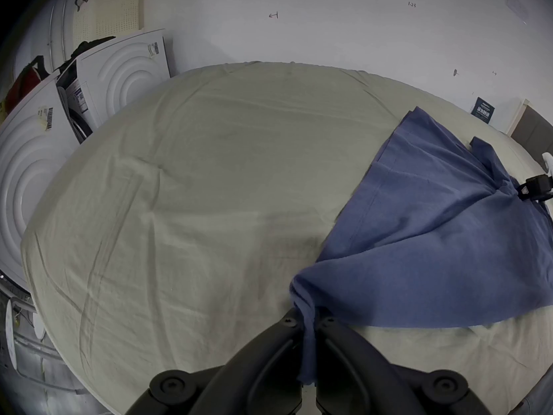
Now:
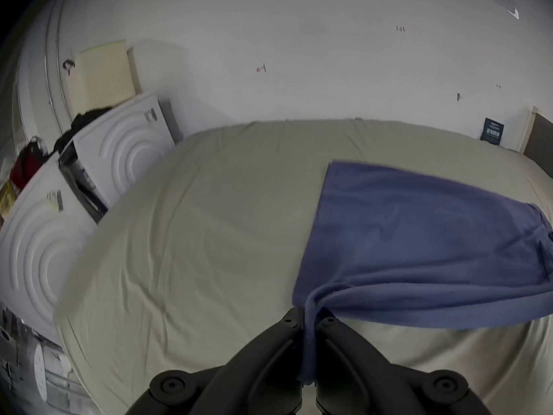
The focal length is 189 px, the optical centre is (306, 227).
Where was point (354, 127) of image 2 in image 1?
[360, 74]
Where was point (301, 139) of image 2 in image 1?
[312, 71]
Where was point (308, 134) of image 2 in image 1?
[318, 69]
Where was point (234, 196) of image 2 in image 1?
[250, 92]
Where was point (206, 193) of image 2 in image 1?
[218, 92]
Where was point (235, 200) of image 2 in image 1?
[251, 94]
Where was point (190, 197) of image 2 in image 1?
[200, 95]
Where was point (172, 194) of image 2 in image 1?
[178, 96]
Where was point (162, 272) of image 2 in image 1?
[163, 143]
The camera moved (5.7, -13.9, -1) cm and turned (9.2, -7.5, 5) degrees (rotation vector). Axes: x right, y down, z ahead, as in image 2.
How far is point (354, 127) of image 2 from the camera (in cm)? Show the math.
Match in image 1: (360, 74)
Lens distortion: too large to triangulate
Depth by eye ~ 59.4 cm
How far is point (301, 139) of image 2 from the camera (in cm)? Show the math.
Match in image 1: (312, 71)
Lens distortion: too large to triangulate
Depth by eye ~ 52.5 cm
